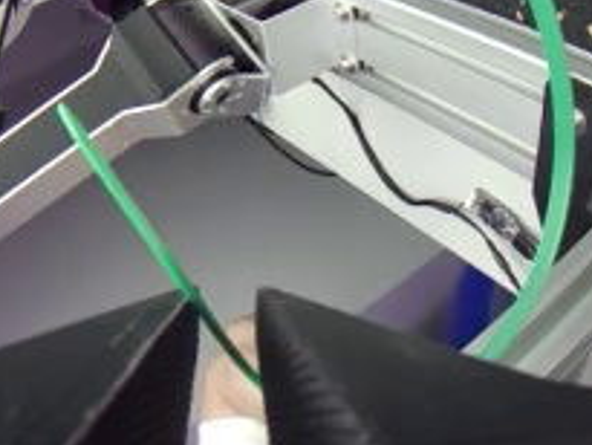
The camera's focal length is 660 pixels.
quick q: pixel x=310, y=270 under 300cm from the cam? (yes/no)
Answer: yes
the depth at pixel x=244, y=53? Measure in cm. Reply in plain English.
Answer: From where the picture was taken, pixel x=244, y=53 is about 41.3cm away.
Distance of pixel x=472, y=122 from the lens? Measure in cm. Reply in plain English.
Answer: Judging by eye, pixel x=472, y=122 is 37.9cm from the camera.
